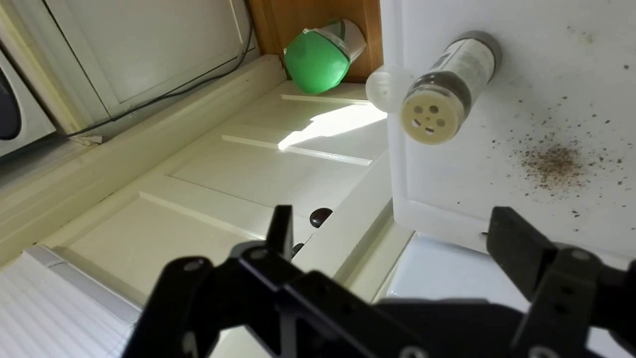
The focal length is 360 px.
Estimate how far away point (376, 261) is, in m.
0.606
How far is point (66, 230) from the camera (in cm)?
112.9
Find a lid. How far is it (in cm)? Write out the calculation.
Pixel: (316, 62)
Endpoints: (291, 42), (337, 84)
Size in the image = sqrt((337 - 291)**2 + (84 - 42)**2) = 62 px
Actual size ~ 23.4 cm
Distance = focal length * actual size / size in the image = 360 * 23.4 / 62 = 135.9 cm
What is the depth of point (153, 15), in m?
1.458
